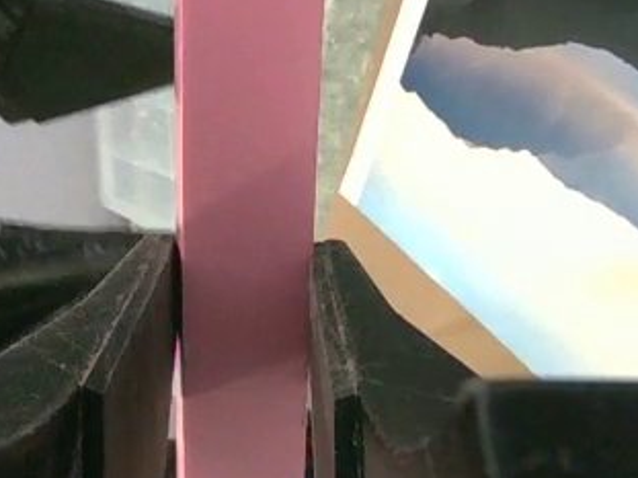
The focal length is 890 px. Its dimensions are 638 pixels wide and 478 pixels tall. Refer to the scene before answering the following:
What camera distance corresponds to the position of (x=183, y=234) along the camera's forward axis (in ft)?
0.421

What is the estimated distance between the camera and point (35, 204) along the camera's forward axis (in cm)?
77.3

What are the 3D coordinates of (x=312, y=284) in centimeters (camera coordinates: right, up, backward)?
(-0.1, -0.6, -13.3)

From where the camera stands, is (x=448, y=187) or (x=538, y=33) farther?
(x=448, y=187)

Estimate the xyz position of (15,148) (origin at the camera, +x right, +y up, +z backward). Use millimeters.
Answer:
(-257, 76, -737)

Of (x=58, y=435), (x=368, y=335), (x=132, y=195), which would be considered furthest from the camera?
(x=132, y=195)

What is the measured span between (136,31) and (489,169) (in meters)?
0.272

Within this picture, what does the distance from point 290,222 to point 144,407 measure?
35mm

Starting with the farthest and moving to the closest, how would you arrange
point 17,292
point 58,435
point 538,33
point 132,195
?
1. point 132,195
2. point 538,33
3. point 17,292
4. point 58,435

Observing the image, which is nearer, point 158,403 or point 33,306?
point 158,403

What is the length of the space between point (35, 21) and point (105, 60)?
2.3 cm

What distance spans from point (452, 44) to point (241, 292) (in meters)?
0.366

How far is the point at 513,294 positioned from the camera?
0.481 m

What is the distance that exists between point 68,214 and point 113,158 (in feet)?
0.366

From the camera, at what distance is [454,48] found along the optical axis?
47.0 cm

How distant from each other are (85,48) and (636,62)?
25.5 centimetres

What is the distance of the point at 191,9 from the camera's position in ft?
0.382

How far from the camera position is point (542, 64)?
0.431m

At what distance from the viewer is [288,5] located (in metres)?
0.117

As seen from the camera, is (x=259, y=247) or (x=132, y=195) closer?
(x=259, y=247)

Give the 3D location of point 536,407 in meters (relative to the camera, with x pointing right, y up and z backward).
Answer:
(0.008, -0.006, -0.035)

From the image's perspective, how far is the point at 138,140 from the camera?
676 millimetres

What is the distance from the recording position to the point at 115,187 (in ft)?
2.369
